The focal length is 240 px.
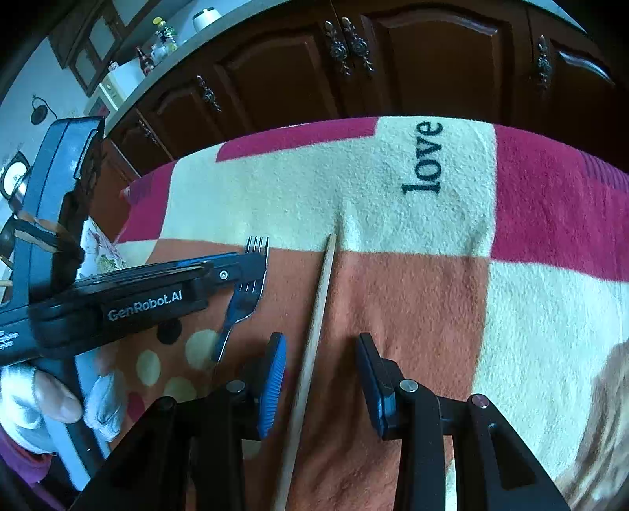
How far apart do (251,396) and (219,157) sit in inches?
8.88

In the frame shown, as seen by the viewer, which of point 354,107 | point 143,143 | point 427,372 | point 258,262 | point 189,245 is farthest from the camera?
point 143,143

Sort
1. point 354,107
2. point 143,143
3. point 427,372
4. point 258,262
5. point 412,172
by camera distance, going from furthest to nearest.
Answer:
point 143,143 > point 354,107 > point 258,262 > point 412,172 > point 427,372

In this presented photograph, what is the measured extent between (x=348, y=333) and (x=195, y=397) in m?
0.11

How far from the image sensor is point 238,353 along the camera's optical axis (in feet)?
0.47

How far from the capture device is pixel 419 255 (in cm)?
13.4

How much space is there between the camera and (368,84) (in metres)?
0.39

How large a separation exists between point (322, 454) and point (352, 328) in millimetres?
71

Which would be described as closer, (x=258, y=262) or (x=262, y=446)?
(x=262, y=446)

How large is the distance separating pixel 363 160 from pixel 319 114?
0.49m

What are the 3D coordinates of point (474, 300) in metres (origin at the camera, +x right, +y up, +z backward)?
(0.086, -0.011, -0.112)

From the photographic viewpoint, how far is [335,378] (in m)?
0.12

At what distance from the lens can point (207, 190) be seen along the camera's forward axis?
21.9cm

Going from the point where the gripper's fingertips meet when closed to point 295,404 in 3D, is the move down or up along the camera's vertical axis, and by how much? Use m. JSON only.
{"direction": "down", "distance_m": 0.029}

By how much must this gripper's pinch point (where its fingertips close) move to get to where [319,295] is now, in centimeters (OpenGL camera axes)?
(0.0, 2.7, -1.6)

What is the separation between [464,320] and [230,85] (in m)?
0.72

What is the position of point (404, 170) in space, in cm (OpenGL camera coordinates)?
(5.6, 7.0, -13.6)

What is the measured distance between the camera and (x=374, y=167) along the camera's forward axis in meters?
0.14

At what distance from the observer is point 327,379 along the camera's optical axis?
120 millimetres

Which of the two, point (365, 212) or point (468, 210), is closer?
point (468, 210)

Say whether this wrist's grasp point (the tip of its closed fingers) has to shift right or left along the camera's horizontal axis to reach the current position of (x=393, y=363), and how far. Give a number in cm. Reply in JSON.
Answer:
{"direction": "right", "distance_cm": 3.2}

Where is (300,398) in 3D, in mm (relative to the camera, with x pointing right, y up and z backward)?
(-8, -63, -117)

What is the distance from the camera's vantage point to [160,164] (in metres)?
0.84

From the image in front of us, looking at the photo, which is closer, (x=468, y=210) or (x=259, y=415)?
(x=259, y=415)

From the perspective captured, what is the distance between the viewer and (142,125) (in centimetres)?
62.7

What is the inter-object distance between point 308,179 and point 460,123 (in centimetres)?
11.9

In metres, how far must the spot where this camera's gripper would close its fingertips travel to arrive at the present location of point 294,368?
0.02
